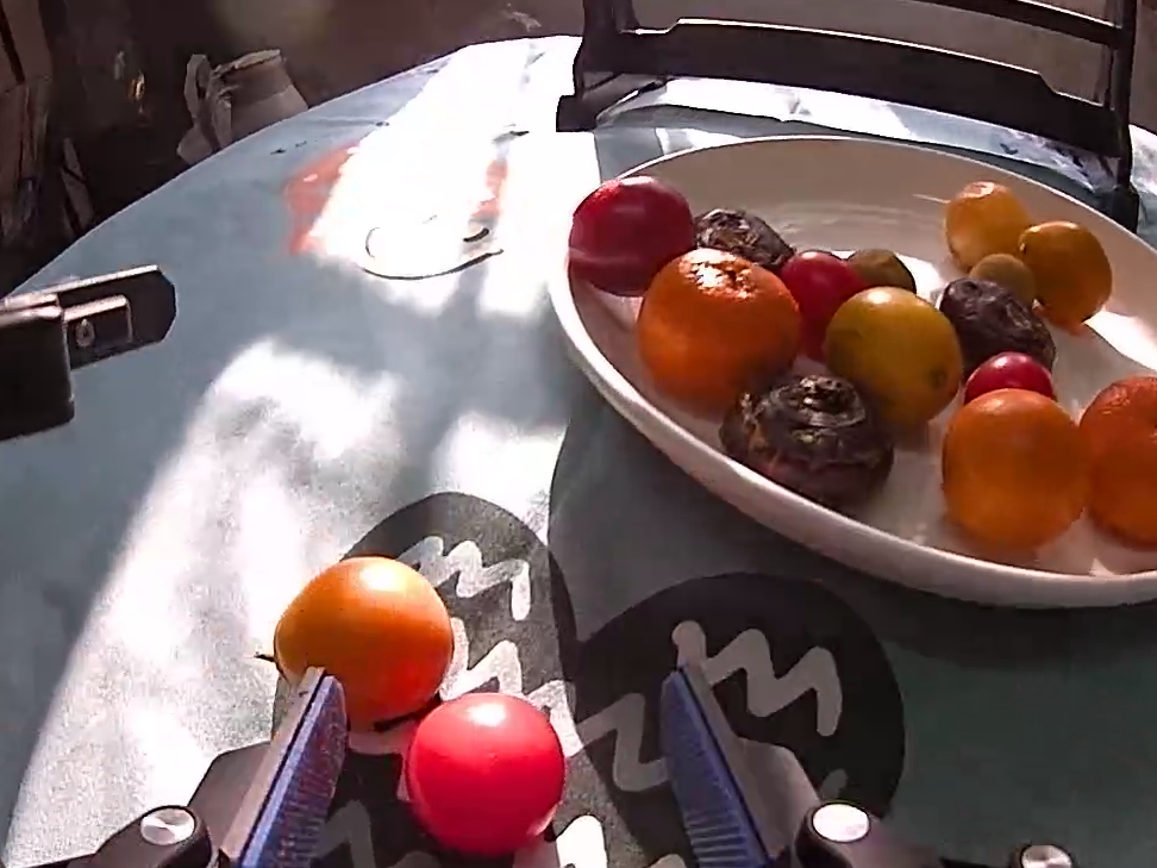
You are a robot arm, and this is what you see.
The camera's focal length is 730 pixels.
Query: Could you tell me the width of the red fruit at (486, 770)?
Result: 1.2 inches
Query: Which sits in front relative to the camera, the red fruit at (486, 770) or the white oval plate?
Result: the red fruit
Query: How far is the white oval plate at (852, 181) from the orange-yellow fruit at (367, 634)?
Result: 11.1 inches
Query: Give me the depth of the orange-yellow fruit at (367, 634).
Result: 5.6 inches
